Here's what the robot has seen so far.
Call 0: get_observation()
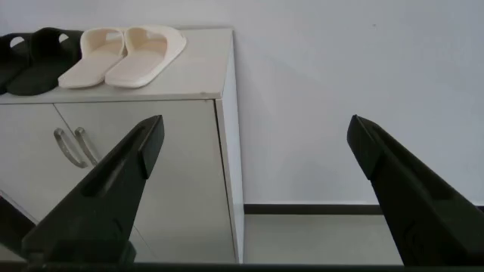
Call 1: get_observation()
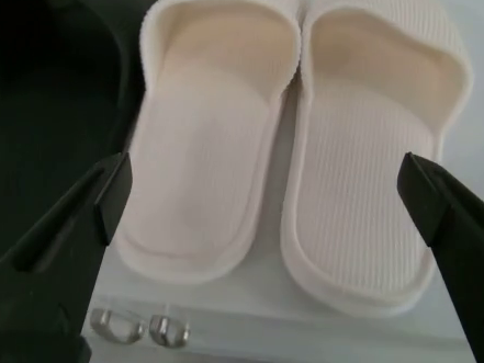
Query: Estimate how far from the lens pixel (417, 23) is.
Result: Estimated at 20.2 cm.
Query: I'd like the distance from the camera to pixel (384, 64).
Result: I'd say 21.2 cm.
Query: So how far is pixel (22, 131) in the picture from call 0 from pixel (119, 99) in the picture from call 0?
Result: They're about 20.9 cm apart.
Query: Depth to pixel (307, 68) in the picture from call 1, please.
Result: Its depth is about 21.1 cm.
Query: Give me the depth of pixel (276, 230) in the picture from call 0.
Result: The depth is 94.9 cm.
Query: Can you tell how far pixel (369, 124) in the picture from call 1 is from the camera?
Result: Its depth is about 20.1 cm.
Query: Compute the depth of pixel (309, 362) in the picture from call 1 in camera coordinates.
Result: It's about 18.5 cm away.
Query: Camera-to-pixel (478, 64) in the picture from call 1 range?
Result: It's about 25.1 cm away.
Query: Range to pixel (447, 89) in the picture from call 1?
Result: Close to 20.1 cm.
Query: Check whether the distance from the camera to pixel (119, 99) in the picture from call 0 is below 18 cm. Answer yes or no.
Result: No
